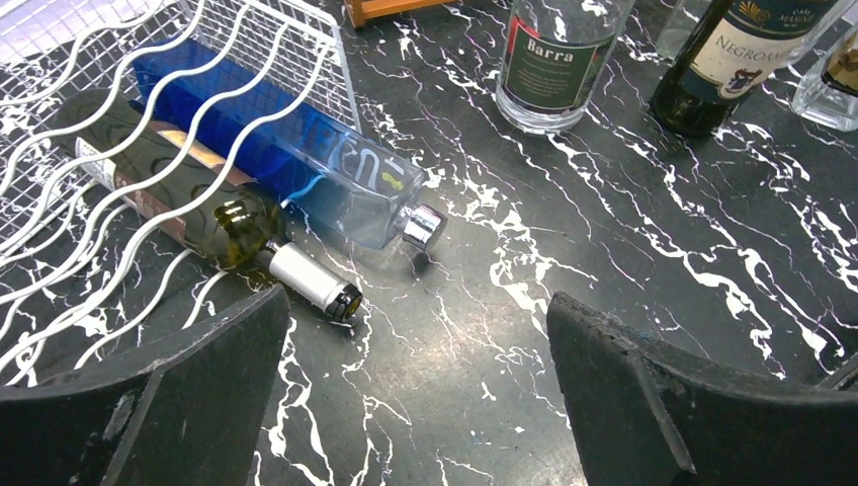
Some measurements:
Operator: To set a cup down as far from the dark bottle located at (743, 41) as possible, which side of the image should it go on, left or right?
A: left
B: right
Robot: A
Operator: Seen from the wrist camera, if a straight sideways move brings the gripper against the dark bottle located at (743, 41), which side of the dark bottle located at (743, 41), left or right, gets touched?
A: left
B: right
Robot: A
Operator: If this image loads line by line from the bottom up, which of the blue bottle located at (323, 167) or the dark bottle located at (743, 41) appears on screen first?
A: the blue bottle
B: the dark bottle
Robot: A
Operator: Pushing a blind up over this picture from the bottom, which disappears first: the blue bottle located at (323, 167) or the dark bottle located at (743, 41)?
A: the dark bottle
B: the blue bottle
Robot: B
